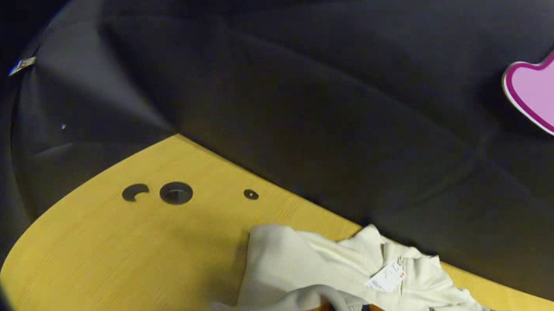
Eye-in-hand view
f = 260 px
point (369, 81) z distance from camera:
22.6 cm
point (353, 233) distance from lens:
37.8 cm
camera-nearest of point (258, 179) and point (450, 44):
Point (450, 44)
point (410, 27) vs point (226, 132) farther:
Point (226, 132)
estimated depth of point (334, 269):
29.3 cm
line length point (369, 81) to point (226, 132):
22.8 cm
